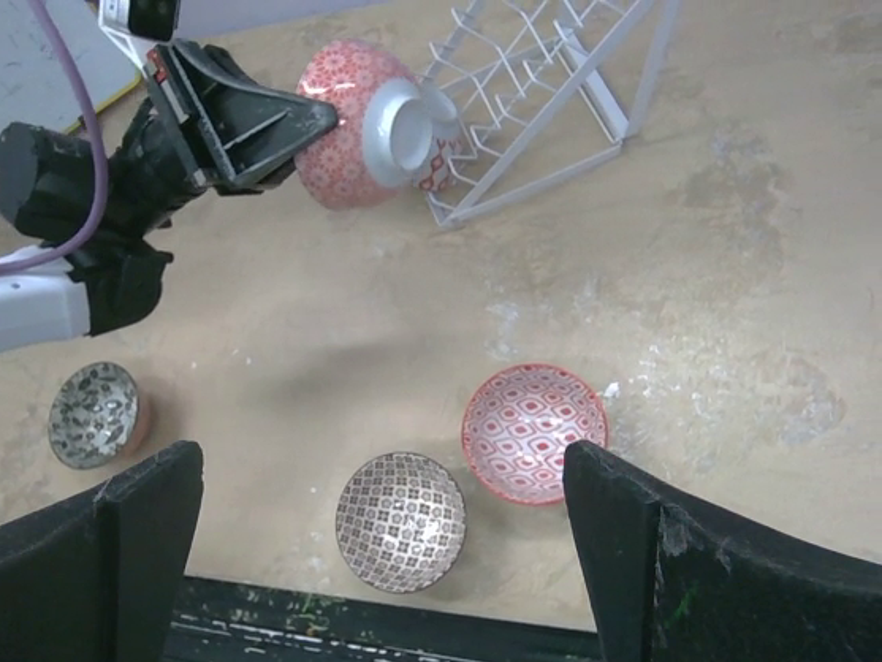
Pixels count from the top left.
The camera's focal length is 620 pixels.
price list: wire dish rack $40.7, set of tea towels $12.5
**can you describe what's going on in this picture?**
a black robot gripper is holding a red and white patterned bowl on its side next to a white wire rack. a few other patterned bowls sit on a worn beige surface. the dark fingers of another gripper show at the bottom edge of the view.

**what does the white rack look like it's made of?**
white-coated metal wire

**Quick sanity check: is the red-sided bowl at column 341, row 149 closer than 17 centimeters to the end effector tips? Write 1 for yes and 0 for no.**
0

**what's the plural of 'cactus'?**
cacti or cactuses

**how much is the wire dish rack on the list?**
the wire dish rack is $40.7.

